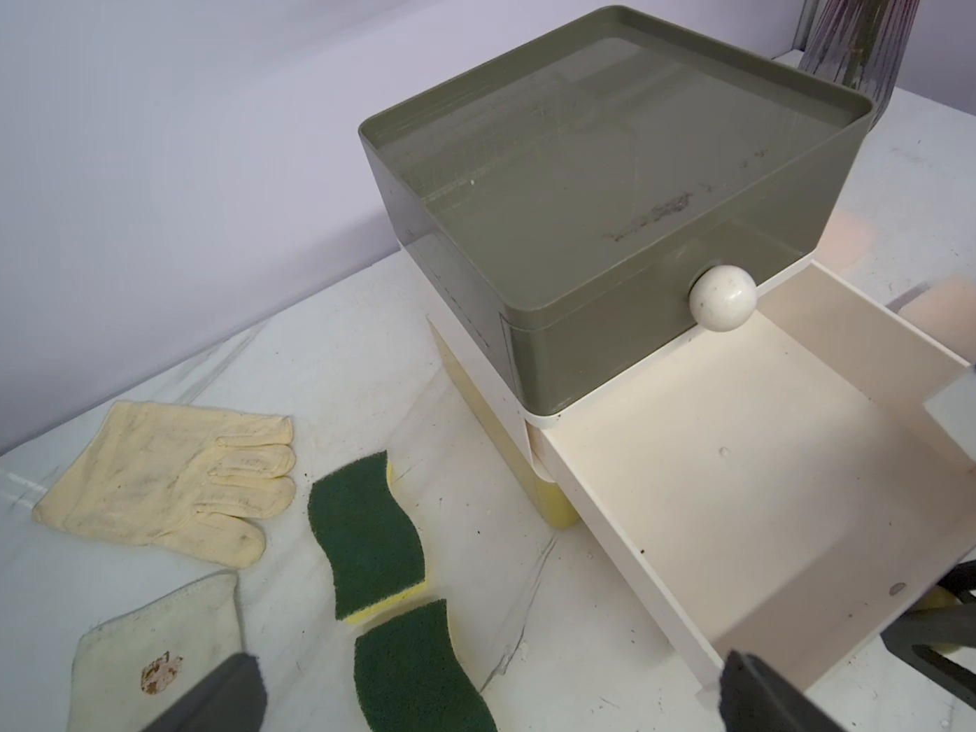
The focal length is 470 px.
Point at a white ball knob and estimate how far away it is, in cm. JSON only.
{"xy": [722, 297], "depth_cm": 21.5}
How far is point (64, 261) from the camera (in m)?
0.451
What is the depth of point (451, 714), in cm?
29.0
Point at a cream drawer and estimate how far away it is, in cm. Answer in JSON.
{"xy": [637, 559], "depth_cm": 21.2}
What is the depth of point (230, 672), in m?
0.085
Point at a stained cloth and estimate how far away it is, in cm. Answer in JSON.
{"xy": [150, 697], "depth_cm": 34.1}
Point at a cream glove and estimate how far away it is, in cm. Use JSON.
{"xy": [164, 480], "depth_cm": 44.0}
